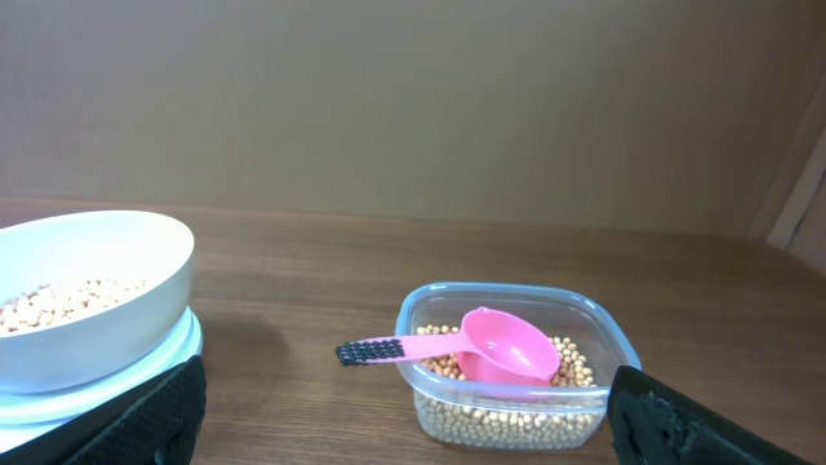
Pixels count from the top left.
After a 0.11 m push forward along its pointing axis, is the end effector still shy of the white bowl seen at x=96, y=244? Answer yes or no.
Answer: yes
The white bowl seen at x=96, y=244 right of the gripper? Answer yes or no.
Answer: no
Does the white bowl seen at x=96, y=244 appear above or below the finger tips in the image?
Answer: above
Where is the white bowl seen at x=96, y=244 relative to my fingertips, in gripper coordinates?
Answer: 0.271 m to the left; 0.087 m down; 0.246 m forward
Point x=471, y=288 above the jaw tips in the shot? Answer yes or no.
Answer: yes
